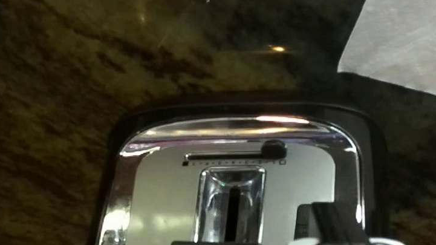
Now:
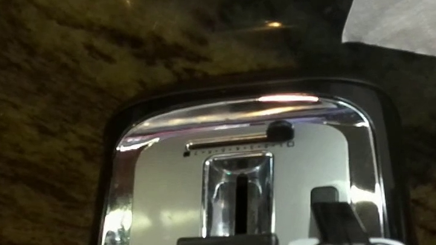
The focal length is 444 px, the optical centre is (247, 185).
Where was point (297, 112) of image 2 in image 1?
[291, 133]
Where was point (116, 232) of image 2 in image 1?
[116, 231]
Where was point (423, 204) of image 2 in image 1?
[405, 228]
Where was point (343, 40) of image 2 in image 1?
[339, 70]
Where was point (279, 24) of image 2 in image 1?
[281, 49]
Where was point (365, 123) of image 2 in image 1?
[353, 149]
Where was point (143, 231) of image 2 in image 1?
[138, 233]
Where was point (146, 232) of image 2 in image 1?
[141, 234]
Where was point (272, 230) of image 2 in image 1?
[259, 240]
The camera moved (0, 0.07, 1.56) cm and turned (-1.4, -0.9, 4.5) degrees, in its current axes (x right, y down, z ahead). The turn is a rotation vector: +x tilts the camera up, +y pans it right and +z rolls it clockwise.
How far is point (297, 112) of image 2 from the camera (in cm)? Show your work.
Same point in image 1: (291, 133)
Lens distortion: small
With the camera's turn undone = (291, 133) rotated by (1.4, 0.9, -4.5) degrees = (294, 118)
Shift in y = 118 - 112 = 6 px, too small to triangulate
Depth ≈ 22.2 cm
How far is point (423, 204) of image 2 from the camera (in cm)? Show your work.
Same point in image 1: (405, 228)
Lens distortion: small
With the camera's turn undone = (405, 228) rotated by (1.4, 0.9, -4.5) degrees = (415, 204)
Shift in x = 415 - 423 = -8 px, too small to triangulate
Depth ≈ 34.5 cm
